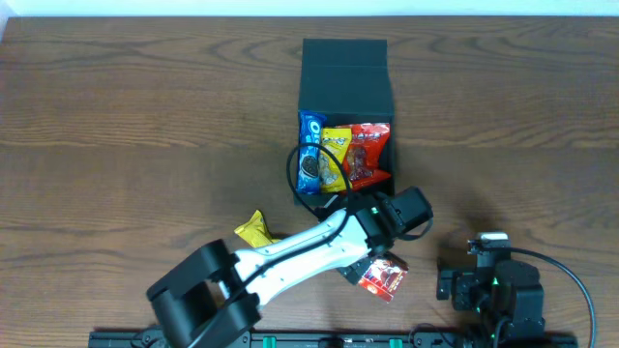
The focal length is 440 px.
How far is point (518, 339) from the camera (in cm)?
58.7
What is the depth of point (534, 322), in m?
0.577
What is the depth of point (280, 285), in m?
0.461
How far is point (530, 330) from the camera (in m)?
0.582
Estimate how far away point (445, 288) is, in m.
0.730
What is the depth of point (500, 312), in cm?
60.2
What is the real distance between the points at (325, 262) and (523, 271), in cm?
28.9
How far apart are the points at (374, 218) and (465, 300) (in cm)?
26.7
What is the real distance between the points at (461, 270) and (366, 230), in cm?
25.3
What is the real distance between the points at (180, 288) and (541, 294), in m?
0.442
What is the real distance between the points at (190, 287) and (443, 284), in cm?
44.8
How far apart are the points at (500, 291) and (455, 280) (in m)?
0.118
